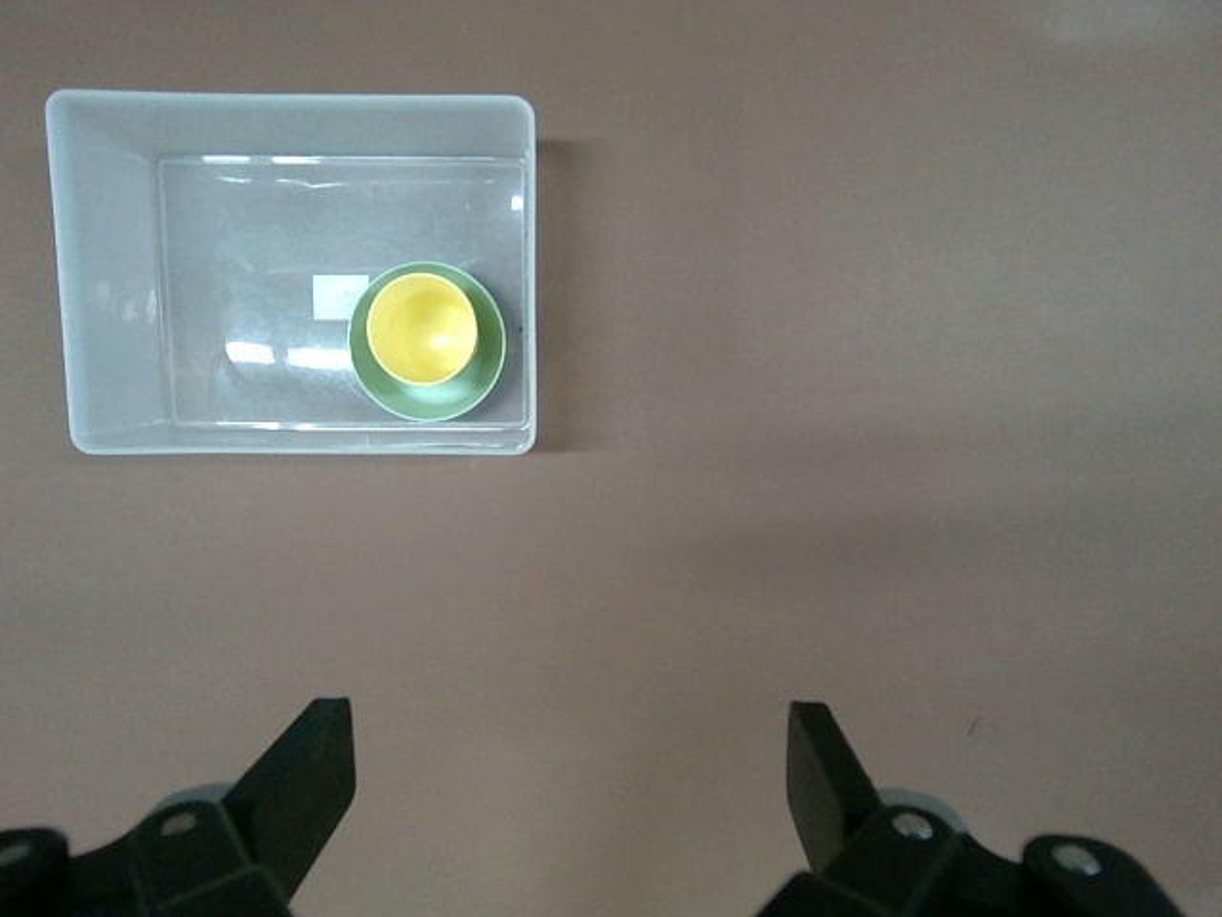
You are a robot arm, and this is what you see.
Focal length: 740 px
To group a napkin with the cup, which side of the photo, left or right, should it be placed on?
left
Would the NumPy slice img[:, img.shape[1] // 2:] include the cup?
no
